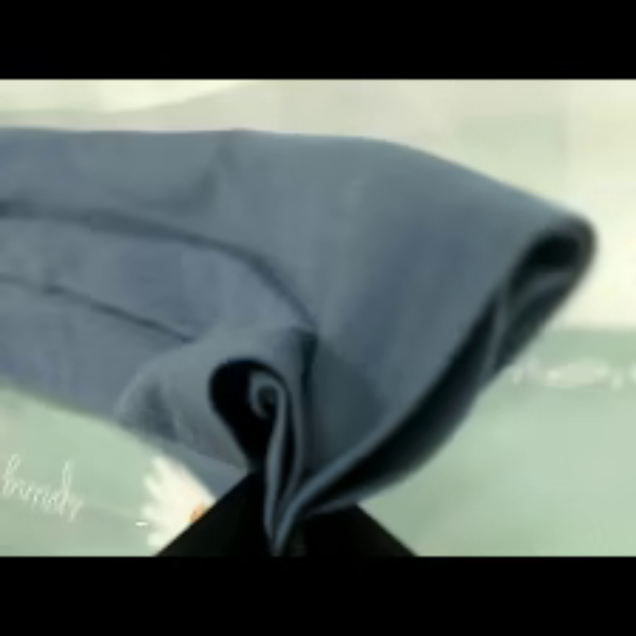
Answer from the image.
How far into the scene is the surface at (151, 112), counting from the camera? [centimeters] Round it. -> The depth is 34 centimeters.
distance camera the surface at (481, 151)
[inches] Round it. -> Somewhere near 10 inches.
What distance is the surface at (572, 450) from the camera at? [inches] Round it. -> Looks like 10 inches.
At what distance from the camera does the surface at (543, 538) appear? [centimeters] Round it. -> The camera is 27 centimeters from the surface at (543, 538).
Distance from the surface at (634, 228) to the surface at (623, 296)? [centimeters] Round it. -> Looks like 2 centimeters.
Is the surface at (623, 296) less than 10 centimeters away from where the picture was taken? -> No.
